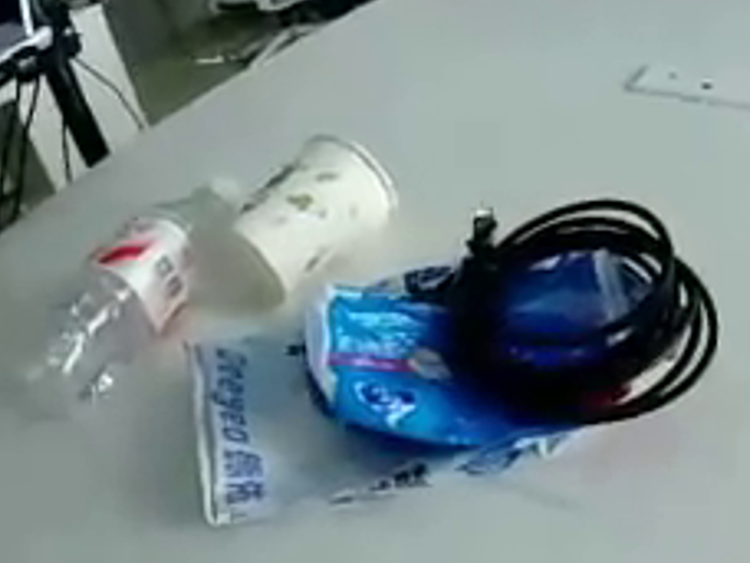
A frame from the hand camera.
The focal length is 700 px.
### To tow the bottle near (x=133, y=294) over to the white paper cup, which way should the robot drag it, left or right?
right

### Which way, leftward or rightward in the camera's view, must the white paper cup be slid to knock into the bottle near (x=133, y=294)?
leftward

### Cropping away the lower part of the picture bit by bit, which of the bottle near (x=133, y=294) or the white paper cup is the last to remain?
the white paper cup

